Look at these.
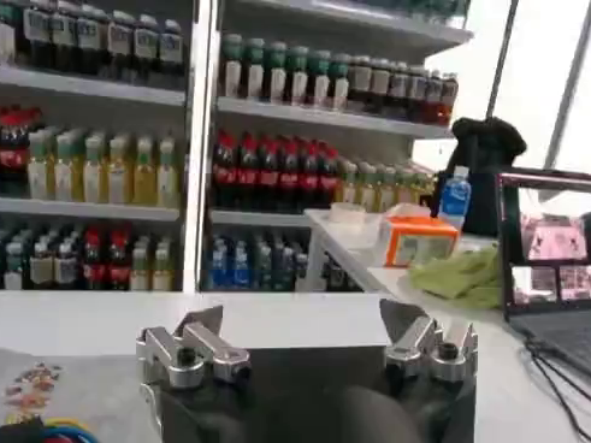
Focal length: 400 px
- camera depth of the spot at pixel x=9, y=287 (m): 1.20
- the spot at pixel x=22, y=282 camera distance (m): 1.21
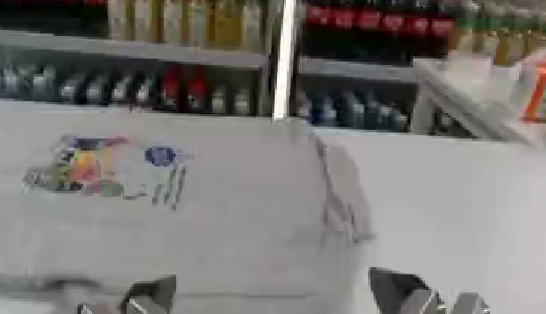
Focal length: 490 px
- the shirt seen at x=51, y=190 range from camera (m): 0.45
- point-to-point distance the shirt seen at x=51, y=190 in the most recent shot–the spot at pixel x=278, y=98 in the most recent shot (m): 0.93
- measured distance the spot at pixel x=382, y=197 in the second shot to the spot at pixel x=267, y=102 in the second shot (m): 0.89
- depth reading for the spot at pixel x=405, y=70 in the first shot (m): 1.40
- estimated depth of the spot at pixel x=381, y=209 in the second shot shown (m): 0.49
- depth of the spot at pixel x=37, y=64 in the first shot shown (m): 1.14
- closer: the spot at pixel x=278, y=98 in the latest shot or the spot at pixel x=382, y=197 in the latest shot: spot at pixel x=382, y=197 in the latest shot
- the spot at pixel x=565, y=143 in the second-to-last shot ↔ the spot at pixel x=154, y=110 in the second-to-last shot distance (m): 2.25
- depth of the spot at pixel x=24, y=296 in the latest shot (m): 0.32
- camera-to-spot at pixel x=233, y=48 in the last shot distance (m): 1.39
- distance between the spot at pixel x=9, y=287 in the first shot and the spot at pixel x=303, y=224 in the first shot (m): 0.94
